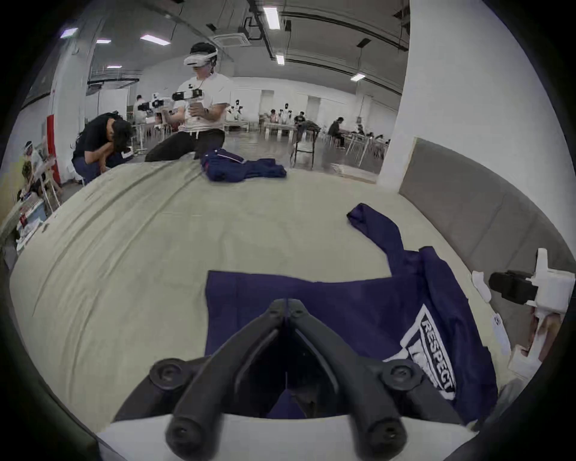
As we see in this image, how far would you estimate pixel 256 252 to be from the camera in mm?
344

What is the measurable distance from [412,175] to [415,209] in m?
0.214

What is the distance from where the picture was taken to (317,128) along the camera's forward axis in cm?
253.3

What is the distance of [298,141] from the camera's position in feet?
9.037

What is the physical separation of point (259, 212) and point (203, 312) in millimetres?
307

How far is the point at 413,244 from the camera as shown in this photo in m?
0.474

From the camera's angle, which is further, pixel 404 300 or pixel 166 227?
pixel 166 227

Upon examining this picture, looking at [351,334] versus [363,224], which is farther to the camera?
[363,224]

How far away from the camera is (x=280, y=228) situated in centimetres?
42.1

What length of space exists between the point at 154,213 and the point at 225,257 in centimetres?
27.7

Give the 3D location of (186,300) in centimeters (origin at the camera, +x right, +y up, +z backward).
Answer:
(-16.3, -11.2, -22.8)

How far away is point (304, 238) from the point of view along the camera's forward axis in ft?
1.326

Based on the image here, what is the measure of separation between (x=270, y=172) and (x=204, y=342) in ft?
2.170

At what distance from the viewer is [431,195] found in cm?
65.4

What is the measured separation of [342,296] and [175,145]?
1.286 meters

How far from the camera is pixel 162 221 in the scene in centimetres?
36.6

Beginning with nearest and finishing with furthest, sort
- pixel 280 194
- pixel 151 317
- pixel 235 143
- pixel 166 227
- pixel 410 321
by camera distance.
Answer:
1. pixel 151 317
2. pixel 410 321
3. pixel 166 227
4. pixel 280 194
5. pixel 235 143

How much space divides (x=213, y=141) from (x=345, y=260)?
110.9 centimetres

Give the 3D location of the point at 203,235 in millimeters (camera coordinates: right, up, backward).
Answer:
(-192, -11, -354)

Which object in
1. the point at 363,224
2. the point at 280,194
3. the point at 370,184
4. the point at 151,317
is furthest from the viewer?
the point at 370,184

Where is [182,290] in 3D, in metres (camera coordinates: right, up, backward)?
(-0.178, -0.100, -0.239)

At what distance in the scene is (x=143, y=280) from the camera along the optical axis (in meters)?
0.231

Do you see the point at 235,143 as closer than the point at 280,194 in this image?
No
